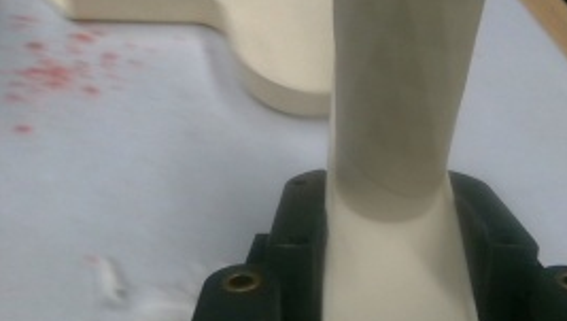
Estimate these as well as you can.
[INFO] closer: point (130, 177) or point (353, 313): Point (353, 313)
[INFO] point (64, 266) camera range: 16.4 cm
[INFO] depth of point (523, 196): 22.3 cm
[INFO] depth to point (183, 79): 23.2 cm
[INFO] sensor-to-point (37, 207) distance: 17.7 cm
